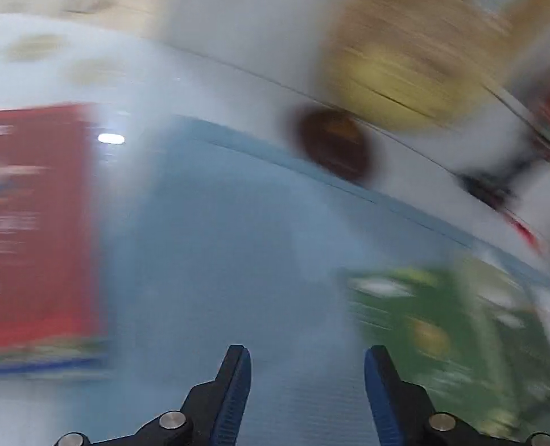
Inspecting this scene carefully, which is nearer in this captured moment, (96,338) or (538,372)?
(96,338)

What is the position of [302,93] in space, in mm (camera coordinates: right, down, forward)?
(37, -189, 483)

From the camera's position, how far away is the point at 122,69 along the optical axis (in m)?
0.367

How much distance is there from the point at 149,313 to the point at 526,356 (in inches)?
17.39

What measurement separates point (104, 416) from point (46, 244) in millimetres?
116

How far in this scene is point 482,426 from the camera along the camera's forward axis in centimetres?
25.8

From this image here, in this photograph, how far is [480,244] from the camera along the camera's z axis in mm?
448

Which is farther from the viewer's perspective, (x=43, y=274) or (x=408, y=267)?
(x=408, y=267)

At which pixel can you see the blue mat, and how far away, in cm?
(223, 255), 26.7 cm

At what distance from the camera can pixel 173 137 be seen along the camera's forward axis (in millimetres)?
323

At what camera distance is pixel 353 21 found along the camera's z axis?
0.263 m

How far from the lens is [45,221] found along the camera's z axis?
8.07 inches

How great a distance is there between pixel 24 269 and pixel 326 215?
0.876 ft

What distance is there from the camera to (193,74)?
411 millimetres

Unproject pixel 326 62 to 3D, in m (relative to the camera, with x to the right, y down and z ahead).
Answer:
(0.045, -0.153, 0.303)

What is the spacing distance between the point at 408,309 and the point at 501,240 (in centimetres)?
34.6

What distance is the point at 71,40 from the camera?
367mm

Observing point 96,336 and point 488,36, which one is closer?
point 96,336
